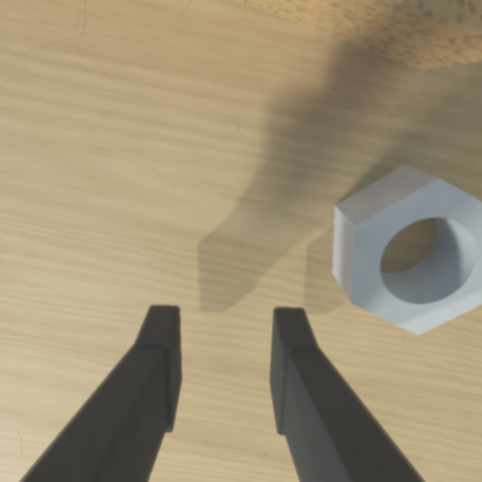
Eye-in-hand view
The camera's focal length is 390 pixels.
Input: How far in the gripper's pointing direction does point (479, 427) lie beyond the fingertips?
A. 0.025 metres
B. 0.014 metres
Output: A
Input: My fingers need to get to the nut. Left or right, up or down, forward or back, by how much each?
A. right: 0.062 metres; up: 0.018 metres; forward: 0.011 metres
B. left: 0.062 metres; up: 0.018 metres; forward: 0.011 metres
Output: A
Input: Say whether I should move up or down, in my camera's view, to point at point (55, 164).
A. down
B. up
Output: B
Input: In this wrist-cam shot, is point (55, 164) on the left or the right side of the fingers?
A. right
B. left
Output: B
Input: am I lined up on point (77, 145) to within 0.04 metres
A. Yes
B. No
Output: B
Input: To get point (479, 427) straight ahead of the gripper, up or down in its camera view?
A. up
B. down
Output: B
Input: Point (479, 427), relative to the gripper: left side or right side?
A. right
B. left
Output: A
